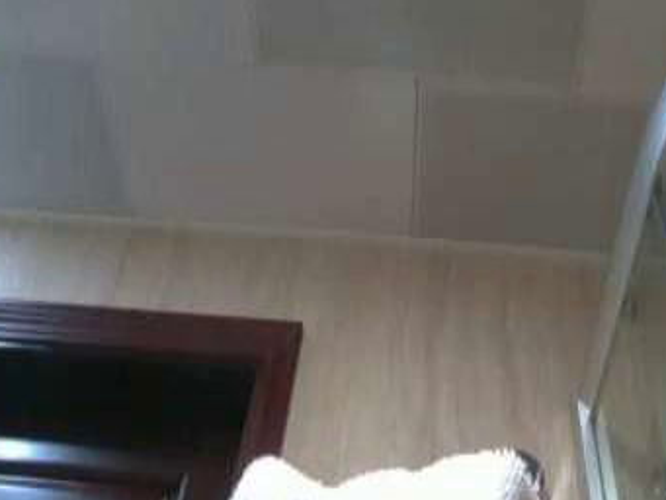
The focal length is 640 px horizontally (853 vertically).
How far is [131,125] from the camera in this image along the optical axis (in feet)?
4.43

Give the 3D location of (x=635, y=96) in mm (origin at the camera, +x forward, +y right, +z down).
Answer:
(1143, 564, -216)

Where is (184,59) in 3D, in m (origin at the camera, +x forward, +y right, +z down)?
(1.266, -0.271, -0.263)

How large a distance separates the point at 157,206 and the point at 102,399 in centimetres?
34.0

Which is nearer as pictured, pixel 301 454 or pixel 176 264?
pixel 301 454

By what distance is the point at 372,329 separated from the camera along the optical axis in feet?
4.07

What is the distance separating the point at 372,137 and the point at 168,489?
0.63 m

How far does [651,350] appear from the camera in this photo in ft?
2.84

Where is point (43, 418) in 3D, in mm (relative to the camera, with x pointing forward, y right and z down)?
(1270, -546, 246)

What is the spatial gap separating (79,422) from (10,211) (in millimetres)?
445

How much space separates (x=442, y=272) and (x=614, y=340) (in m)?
0.43

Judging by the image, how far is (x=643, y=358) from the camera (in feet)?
2.93

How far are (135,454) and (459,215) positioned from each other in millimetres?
728

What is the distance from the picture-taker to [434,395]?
3.712 ft

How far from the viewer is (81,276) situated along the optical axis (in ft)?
4.53

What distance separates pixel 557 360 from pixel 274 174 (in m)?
0.64

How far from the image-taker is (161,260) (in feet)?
4.57

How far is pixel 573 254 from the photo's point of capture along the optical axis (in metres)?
1.32

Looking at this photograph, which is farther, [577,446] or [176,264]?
[176,264]

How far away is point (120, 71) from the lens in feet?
4.26
